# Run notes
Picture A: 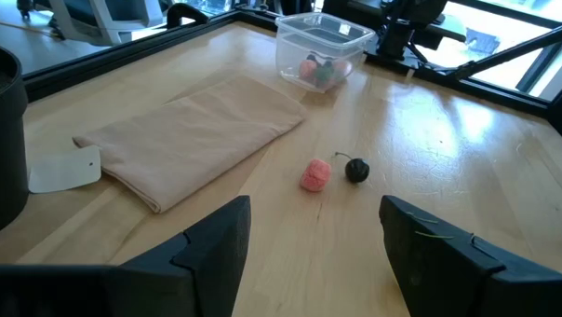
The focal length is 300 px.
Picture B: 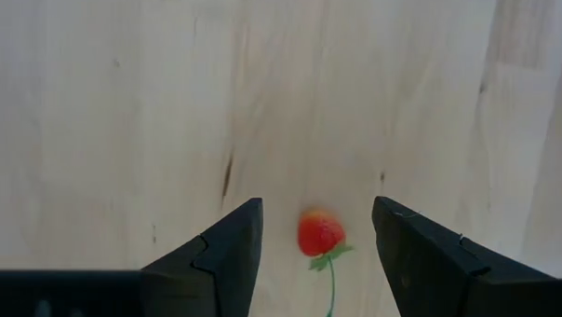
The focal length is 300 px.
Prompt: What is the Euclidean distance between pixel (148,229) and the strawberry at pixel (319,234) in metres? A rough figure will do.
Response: 0.09

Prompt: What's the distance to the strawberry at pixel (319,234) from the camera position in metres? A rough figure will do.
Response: 0.16

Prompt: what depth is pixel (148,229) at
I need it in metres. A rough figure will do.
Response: 0.16

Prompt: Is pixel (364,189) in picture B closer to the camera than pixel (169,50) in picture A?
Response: Yes

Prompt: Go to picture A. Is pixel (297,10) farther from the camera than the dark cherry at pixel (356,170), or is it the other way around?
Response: pixel (297,10)

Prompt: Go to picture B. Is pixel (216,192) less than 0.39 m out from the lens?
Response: Yes

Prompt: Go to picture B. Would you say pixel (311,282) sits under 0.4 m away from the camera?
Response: Yes

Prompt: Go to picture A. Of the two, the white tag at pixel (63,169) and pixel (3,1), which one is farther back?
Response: pixel (3,1)

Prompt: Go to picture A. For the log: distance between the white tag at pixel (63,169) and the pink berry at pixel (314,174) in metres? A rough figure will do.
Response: 0.21

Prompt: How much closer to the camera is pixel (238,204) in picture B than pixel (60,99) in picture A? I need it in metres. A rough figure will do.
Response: 0.16

